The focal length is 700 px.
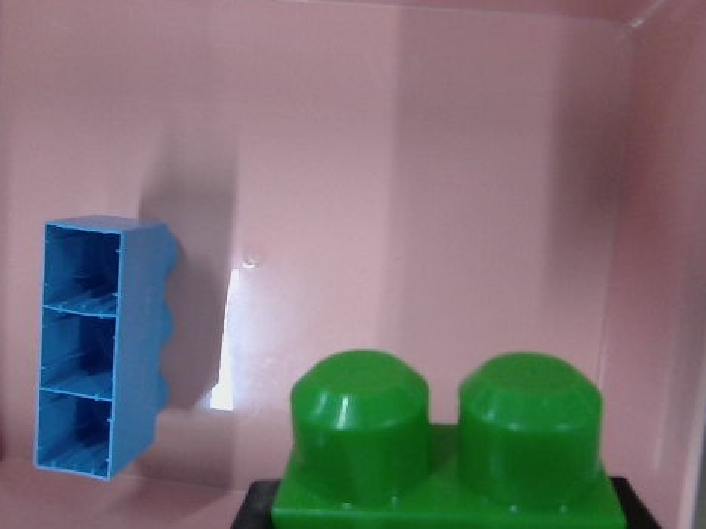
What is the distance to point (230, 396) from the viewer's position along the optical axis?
1.052ft

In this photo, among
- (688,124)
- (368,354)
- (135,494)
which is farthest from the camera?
(135,494)

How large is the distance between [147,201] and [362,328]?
111 millimetres

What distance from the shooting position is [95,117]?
1.039ft

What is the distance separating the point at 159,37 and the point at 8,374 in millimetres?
171

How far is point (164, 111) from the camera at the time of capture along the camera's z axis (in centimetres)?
31.2

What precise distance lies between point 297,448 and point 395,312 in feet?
0.56

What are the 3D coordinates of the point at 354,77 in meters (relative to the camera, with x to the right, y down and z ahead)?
(0.001, -0.079, 0.297)

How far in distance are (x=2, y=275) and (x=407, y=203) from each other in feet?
0.63

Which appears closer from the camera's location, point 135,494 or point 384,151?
point 384,151

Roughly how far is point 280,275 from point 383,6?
4.82 inches

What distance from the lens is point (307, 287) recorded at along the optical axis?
0.31 meters

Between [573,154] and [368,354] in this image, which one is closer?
[368,354]

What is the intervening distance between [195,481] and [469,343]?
0.463 feet

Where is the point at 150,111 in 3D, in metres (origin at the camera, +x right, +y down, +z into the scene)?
(-0.089, -0.067, 0.312)

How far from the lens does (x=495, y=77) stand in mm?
288

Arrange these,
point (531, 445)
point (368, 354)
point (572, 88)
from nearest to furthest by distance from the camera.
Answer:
point (531, 445), point (368, 354), point (572, 88)

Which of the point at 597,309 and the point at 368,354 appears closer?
the point at 368,354

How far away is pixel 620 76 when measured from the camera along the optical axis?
0.920 feet

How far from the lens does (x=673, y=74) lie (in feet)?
0.77

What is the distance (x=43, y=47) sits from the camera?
0.32 m

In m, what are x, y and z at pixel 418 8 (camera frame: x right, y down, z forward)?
(0.027, -0.107, 0.290)

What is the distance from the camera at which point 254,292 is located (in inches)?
12.35
